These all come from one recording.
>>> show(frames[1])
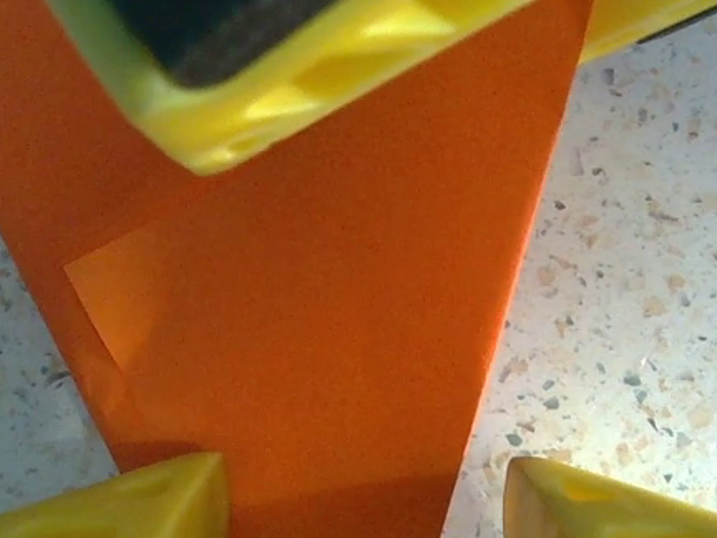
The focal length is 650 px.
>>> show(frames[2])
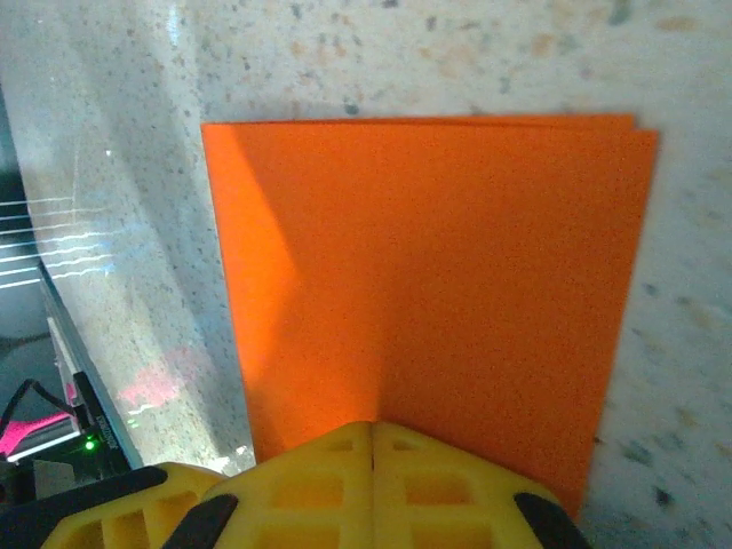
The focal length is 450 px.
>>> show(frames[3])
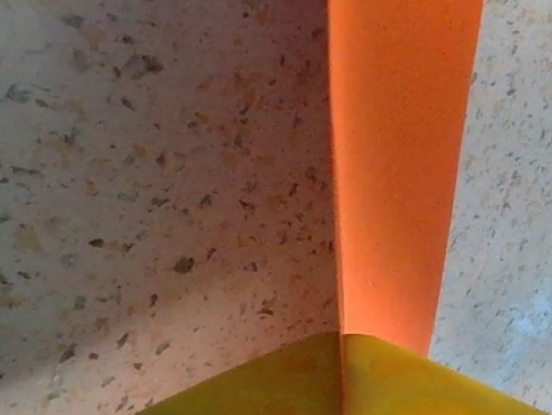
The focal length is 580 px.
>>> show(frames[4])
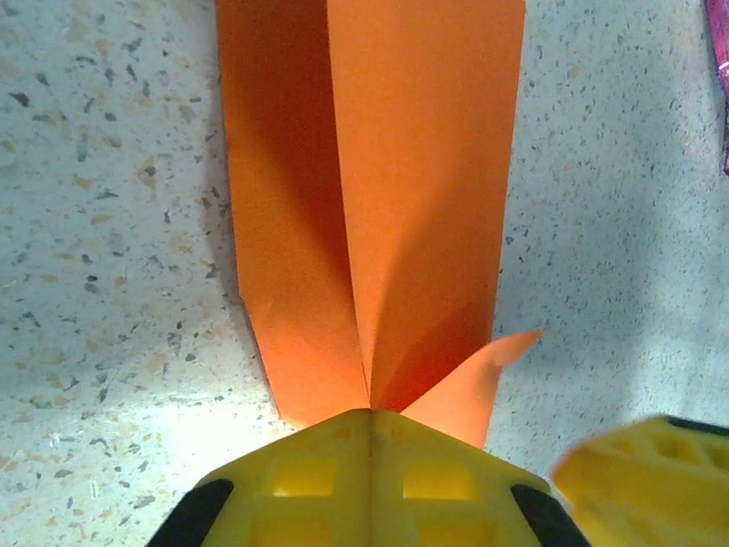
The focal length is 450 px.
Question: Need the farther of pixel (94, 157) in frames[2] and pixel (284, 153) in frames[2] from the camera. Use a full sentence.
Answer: Of pixel (94, 157) in frames[2] and pixel (284, 153) in frames[2], the one with the larger depth is pixel (94, 157) in frames[2].

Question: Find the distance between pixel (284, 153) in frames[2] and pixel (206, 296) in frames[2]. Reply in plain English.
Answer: Straight-line distance, pixel (284, 153) in frames[2] to pixel (206, 296) in frames[2]: 3.0 inches.

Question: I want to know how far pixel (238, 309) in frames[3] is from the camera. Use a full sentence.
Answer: Along the camera's viewing axis, pixel (238, 309) in frames[3] is 4.6 inches out.

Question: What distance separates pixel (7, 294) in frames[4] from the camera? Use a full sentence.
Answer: The distance from the camera to pixel (7, 294) in frames[4] comes out to 3.2 inches.

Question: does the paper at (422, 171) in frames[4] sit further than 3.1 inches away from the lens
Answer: Yes

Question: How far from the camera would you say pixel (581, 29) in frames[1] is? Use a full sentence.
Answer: Judging by eye, pixel (581, 29) in frames[1] is 3.5 inches from the camera.

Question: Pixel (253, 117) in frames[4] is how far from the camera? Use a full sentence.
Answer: Looking through the camera, pixel (253, 117) in frames[4] is about 3.9 inches away.

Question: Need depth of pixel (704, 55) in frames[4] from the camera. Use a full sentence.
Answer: The distance between the lens and pixel (704, 55) in frames[4] is 8.7 inches.

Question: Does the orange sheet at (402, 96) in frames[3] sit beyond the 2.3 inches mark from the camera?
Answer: Yes

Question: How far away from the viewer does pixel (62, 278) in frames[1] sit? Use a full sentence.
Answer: The camera sees pixel (62, 278) in frames[1] at a depth of 4.3 inches.

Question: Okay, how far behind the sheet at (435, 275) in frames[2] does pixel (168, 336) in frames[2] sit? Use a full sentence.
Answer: Relative to the camera, pixel (168, 336) in frames[2] is deeper than the sheet at (435, 275) in frames[2] by 5.0 inches.

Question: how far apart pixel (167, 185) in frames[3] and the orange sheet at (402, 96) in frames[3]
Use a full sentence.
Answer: The orange sheet at (402, 96) in frames[3] lies at a distance from pixel (167, 185) in frames[3] of about 2.2 inches.

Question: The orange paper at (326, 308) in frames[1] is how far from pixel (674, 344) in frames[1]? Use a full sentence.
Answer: In the real scene, pixel (674, 344) in frames[1] and the orange paper at (326, 308) in frames[1] are separated by 2.3 inches, point to point.

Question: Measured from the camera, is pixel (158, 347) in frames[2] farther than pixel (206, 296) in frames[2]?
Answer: Yes

